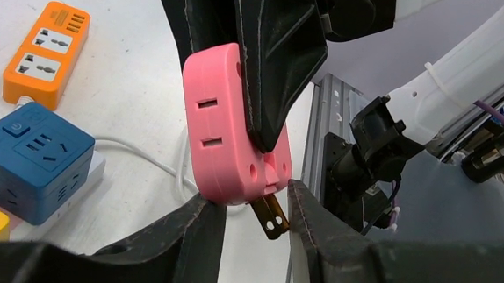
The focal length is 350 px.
Approach-axis distance from fingertips to the long white power strip, please. Answer in centimetres. Format: JSON
Answer:
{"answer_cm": 3.4}
Would a move to the left bring the gripper in line with the long white power strip? Format: JSON
Answer:
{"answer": true}
